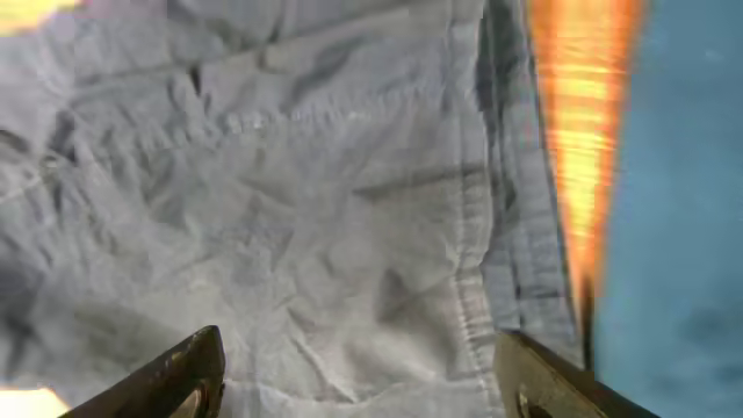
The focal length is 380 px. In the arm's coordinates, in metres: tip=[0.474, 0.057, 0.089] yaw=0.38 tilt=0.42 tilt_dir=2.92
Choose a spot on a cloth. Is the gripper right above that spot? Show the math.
Cloth: at (669, 341)
Spot straight below the gripper: (437, 244)
Offset right in the picture ~ 0.094 m
Offset up in the picture ~ -0.026 m
Picture right, in the arm's axes = (cos(yaw), sin(yaw)) = (cos(0.38), sin(0.38)) = (0.929, 0.371)
Picture up, in the arm's axes = (-sin(yaw), cos(yaw)) = (-0.371, 0.929)
Move = offset right * picture right + offset up * picture up = 0.094 * (0.929, 0.371) + (-0.026) * (-0.371, 0.929) = (0.097, 0.011) m
Goal = tip + move = (0.474, 0.057) + (0.097, 0.011) = (0.571, 0.068) m
Distance to move = sqrt(0.097**2 + 0.011**2) = 0.098 m
Lined up (within 0.02 m)? 0.098 >= 0.02, so no
